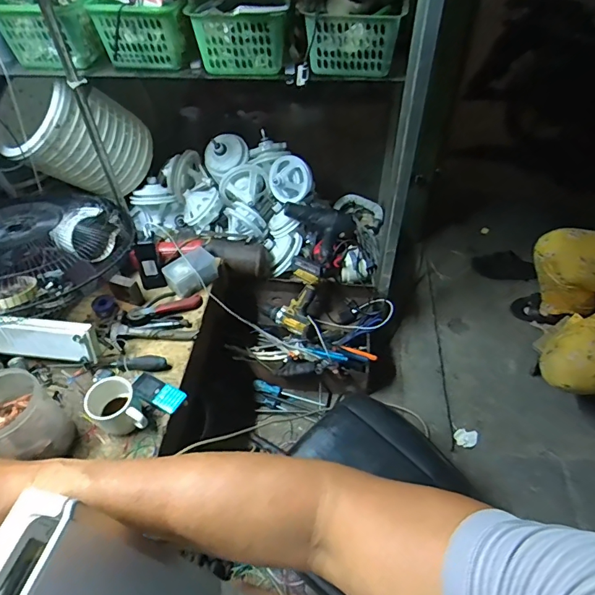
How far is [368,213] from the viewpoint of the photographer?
5.231 feet

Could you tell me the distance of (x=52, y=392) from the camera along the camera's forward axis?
98.7 centimetres

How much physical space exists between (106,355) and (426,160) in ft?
3.93

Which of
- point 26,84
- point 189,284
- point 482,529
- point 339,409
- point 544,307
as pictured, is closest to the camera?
point 482,529

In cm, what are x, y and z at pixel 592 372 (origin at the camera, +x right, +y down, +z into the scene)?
(71.7, 18.1, 106.4)

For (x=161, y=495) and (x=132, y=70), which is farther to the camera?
(x=132, y=70)

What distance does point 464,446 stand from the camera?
1.22m

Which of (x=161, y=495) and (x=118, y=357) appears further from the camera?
(x=118, y=357)

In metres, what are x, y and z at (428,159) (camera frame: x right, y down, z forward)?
(0.454, -0.477, 1.518)

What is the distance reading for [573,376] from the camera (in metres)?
1.07

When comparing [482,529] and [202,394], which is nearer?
[482,529]

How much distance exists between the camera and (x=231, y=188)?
1.40m

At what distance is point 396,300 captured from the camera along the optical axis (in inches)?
61.23

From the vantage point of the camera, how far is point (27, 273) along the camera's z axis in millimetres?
1061

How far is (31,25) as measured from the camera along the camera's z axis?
0.93 meters

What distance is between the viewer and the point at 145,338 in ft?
3.48

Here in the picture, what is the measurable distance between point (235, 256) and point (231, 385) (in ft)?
1.33

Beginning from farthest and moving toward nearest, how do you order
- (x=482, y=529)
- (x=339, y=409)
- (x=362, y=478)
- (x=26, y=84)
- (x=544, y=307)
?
(x=544, y=307) > (x=26, y=84) > (x=339, y=409) > (x=362, y=478) > (x=482, y=529)

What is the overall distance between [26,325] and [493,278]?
1.53 meters

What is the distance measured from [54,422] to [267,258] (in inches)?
28.41

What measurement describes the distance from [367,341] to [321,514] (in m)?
1.00

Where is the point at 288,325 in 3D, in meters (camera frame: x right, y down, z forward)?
(-0.027, 0.085, 1.319)

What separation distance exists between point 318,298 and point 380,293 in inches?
7.51
